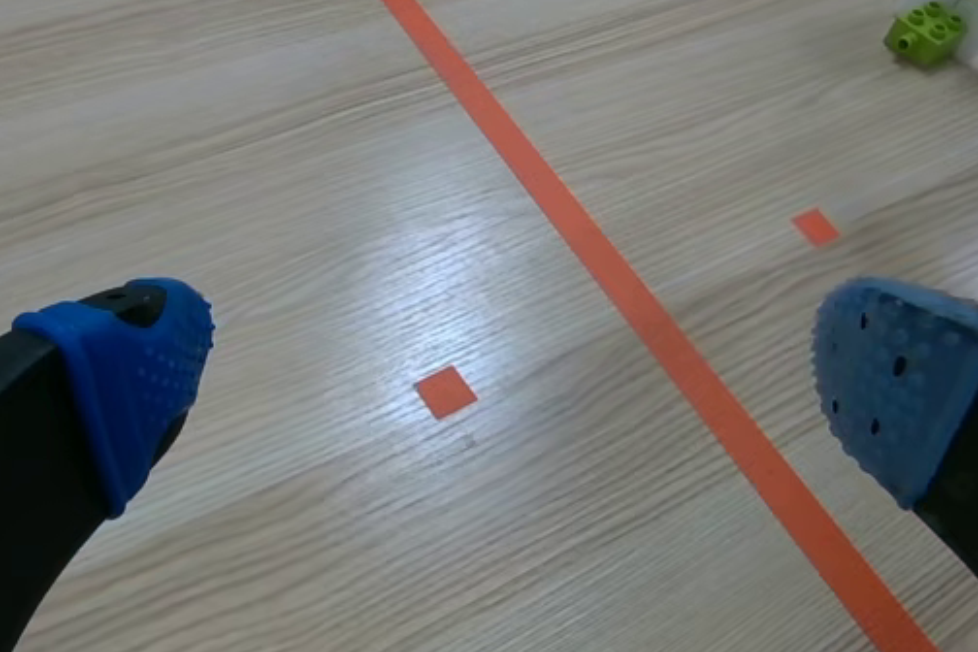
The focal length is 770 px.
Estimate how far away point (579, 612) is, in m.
0.275
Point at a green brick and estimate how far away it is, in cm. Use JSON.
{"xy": [926, 33], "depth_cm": 44.1}
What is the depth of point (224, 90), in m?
0.411
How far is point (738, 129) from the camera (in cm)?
41.9
